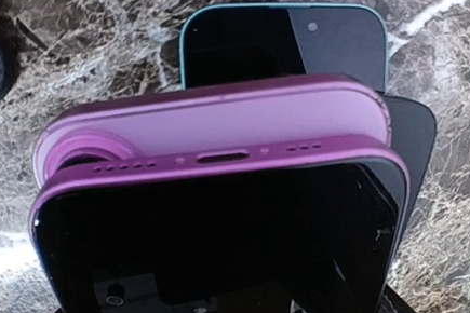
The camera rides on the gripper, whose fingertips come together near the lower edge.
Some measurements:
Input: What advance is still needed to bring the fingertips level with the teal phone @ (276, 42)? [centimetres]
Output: 5.2
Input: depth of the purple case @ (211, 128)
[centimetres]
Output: 6.5
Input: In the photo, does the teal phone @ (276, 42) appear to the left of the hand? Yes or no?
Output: no
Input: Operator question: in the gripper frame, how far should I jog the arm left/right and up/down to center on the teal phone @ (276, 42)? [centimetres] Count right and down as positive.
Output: (1.3, -5.9)
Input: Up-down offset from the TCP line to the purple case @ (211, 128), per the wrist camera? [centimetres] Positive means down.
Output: -5.7
